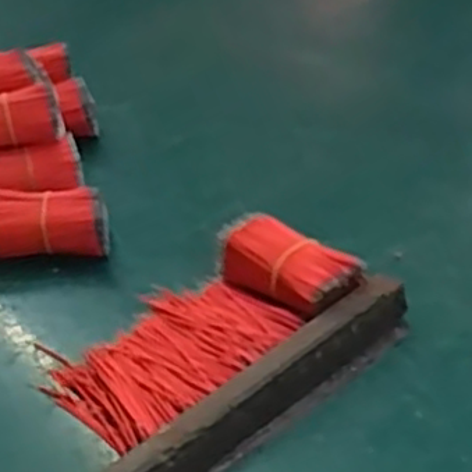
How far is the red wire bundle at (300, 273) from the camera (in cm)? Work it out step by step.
Opposite edges: (222, 235), (344, 295)
Actual size ≈ 6.8 cm
Size in the image = √((344 − 222)² + (295 − 235)²) = 136 px
Focal length ≈ 870 px
Depth = focal length × actual size ÷ size in the image = 870 × 6.8 ÷ 136 = 43.5 cm
